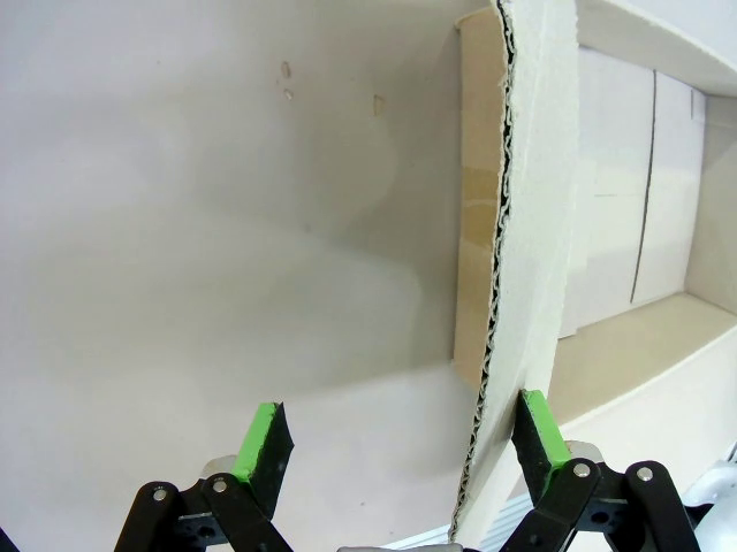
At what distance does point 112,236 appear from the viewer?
0.210 metres

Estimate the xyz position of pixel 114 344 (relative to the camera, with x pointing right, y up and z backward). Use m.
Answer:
(-0.152, -0.037, -0.228)

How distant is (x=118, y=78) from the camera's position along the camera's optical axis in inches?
7.25

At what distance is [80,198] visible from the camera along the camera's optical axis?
0.194 m

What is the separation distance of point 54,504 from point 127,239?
0.725 feet

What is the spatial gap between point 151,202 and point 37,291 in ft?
0.293

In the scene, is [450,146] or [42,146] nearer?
[42,146]

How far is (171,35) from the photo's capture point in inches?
7.47

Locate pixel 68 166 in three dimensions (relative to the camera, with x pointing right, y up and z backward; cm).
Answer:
(-16.1, 6.6, -18.6)

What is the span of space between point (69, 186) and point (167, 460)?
0.201 m

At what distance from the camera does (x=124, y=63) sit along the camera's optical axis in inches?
7.20

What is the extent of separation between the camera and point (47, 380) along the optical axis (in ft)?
0.687

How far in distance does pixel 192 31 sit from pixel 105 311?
0.172 metres

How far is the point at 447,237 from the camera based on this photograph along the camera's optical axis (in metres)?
0.297

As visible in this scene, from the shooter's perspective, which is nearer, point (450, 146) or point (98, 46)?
point (98, 46)

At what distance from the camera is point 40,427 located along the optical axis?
213 mm

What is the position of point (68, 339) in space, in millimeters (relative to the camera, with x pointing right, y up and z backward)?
(-178, -34, -212)

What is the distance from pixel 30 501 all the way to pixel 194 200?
10.56 inches

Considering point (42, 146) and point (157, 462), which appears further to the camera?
point (157, 462)

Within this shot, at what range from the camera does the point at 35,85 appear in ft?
0.526

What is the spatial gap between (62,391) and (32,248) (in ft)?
0.310
